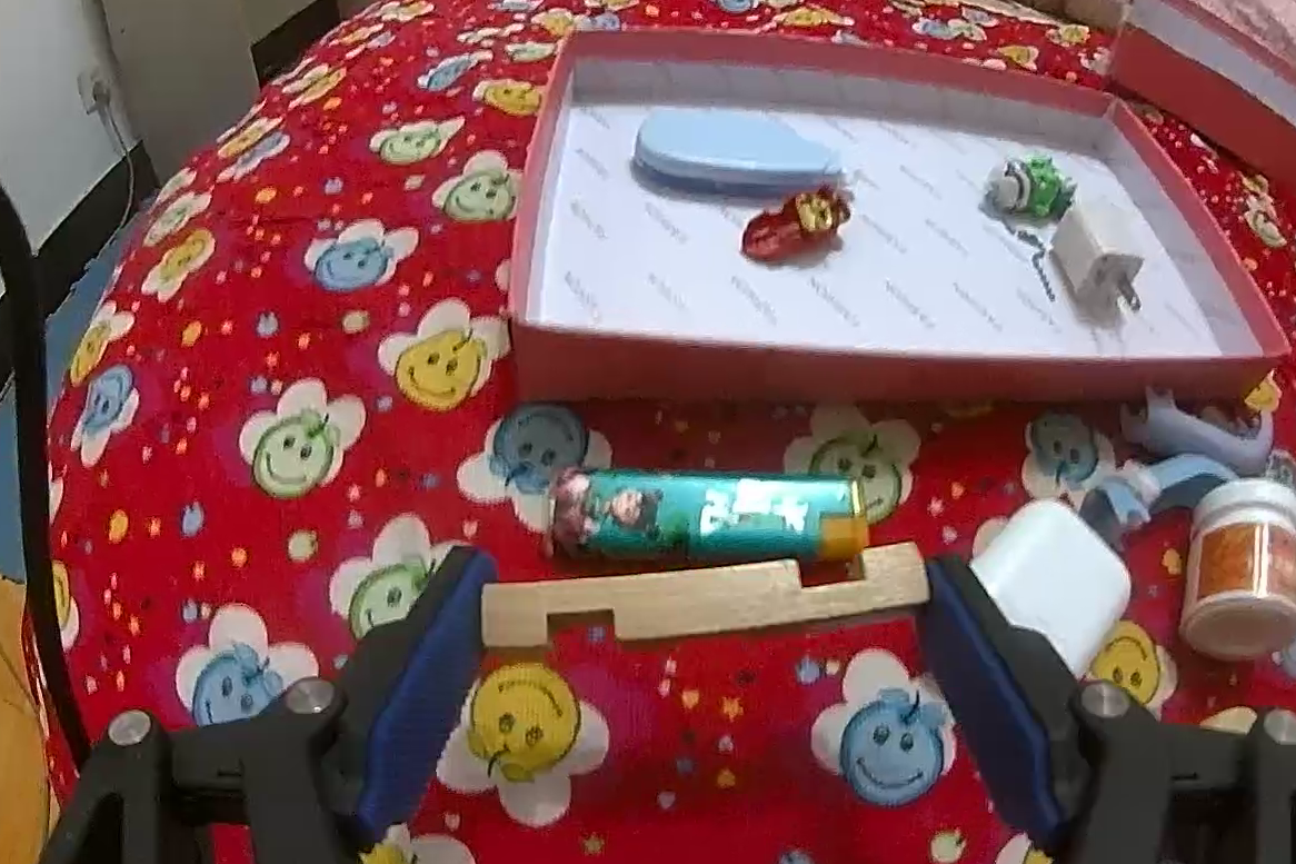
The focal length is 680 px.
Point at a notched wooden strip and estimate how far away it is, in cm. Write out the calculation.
Position in the image: (703, 599)
Endpoints: (700, 568), (707, 636)
Size in pixels = √((707 - 700)² + (636 - 568)²) = 68 px
Physical size ≈ 1.1 cm
Distance from the camera = focal length × physical size / size in pixels = 680 × 1.1 / 68 = 11.0 cm
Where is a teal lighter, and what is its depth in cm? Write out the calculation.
Position in the image: (709, 513)
Endpoints: (553, 514), (866, 523)
Size in pixels = √((866 - 553)² + (523 - 514)²) = 313 px
Physical size ≈ 7.7 cm
Distance from the camera = focal length × physical size / size in pixels = 680 × 7.7 / 313 = 16.7 cm
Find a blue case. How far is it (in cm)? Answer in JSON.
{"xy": [730, 157], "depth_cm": 23.9}
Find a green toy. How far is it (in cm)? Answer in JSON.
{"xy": [1034, 187], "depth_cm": 25.0}
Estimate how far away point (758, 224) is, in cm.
22.7
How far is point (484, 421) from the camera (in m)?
0.18
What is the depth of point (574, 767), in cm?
13.4
